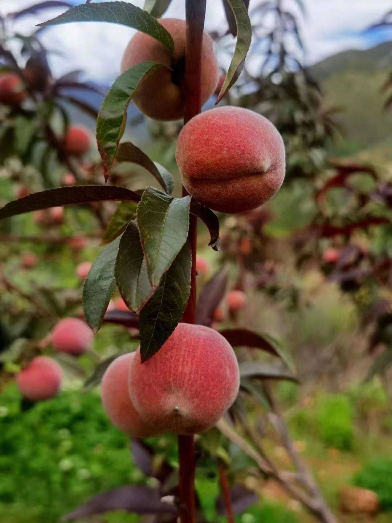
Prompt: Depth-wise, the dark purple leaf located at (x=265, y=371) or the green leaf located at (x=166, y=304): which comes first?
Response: the green leaf

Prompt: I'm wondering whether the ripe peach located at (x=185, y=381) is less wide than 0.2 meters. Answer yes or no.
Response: yes

